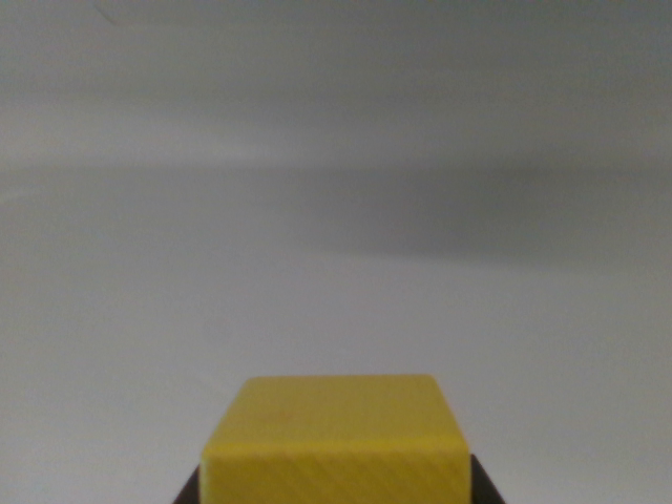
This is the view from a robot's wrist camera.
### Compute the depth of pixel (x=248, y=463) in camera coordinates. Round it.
The depth is 4 inches.

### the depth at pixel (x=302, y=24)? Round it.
That's 10 inches.

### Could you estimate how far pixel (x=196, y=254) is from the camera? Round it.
I'd estimate 10 inches.

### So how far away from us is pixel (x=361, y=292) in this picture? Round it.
Close to 10 inches.

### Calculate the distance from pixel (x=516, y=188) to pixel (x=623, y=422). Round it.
4 inches or so.

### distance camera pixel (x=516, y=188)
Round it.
Looks like 10 inches.

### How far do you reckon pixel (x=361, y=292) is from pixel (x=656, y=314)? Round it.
roughly 5 inches

